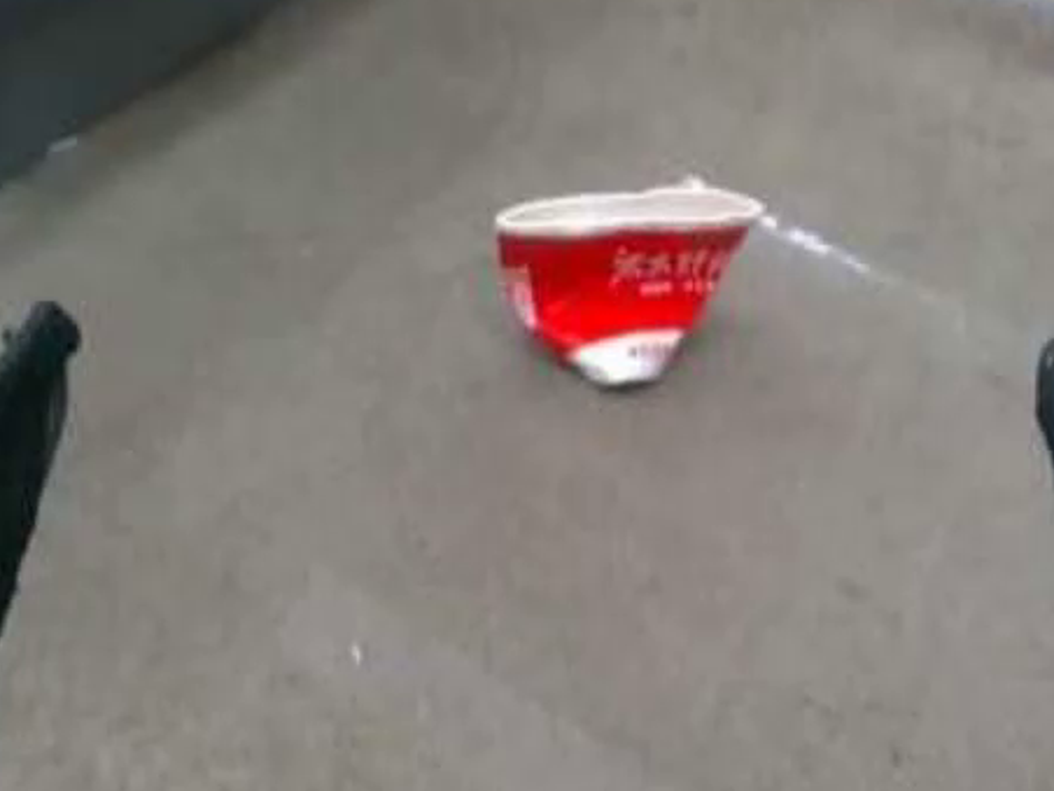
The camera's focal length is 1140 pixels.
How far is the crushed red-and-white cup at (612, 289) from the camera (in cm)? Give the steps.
True span ≈ 13.3 cm
Edge pixels: (509, 303), (726, 274)
Span in pixels = √((726 - 509)² + (303 - 274)²) = 219 px
Depth = focal length · true span / span in pixels = 1140 · 13.3 / 219 = 69.2 cm
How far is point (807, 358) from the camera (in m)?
0.716
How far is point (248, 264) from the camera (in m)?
0.761
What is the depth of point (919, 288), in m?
0.767
